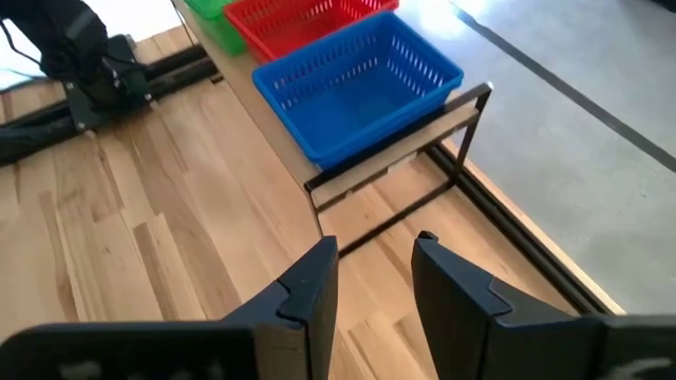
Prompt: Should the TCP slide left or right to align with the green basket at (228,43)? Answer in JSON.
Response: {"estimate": "left"}

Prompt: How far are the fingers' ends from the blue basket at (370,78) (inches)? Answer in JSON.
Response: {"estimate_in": 12.1}

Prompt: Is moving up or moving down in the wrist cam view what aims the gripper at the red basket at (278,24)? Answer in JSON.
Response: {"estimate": "up"}

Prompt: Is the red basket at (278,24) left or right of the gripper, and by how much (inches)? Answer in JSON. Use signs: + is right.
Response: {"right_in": -4.2}

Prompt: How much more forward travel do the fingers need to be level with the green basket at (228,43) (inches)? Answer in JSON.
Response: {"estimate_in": 15.0}

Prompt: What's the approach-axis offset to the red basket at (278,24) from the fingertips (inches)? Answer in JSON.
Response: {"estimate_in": 16.6}

